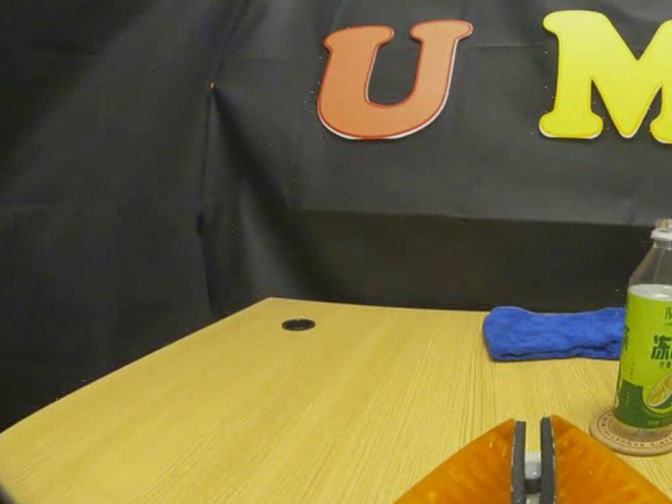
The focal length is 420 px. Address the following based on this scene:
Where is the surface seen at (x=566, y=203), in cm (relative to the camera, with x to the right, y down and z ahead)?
(37.4, -9.5, 59.7)

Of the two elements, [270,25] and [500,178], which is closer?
[500,178]

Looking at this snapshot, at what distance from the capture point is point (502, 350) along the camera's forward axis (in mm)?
467

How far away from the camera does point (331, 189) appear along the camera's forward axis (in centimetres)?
80.4

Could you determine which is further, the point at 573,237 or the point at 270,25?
the point at 270,25

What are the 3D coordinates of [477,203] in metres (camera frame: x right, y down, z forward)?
(0.238, -0.095, 0.670)

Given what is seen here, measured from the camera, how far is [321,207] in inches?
32.06

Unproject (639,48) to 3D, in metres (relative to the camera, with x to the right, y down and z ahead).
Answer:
(0.490, -0.439, 0.511)

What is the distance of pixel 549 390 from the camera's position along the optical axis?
365mm

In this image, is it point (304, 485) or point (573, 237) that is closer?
point (304, 485)

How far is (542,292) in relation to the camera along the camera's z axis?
638mm

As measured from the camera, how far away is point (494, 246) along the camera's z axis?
2.173ft

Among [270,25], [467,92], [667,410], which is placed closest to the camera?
[667,410]

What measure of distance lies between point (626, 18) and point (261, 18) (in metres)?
0.811

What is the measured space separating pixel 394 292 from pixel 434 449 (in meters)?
0.482

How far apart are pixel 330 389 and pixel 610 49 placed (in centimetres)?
76.1

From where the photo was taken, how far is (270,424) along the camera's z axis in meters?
0.356

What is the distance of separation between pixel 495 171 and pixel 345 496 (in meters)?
0.606

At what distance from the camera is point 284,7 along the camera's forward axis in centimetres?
84.7

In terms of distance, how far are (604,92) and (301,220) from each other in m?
0.633

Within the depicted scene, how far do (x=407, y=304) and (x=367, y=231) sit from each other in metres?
0.169

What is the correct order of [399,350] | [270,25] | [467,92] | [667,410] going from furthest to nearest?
[270,25] > [467,92] > [399,350] > [667,410]

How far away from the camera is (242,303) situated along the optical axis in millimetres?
947
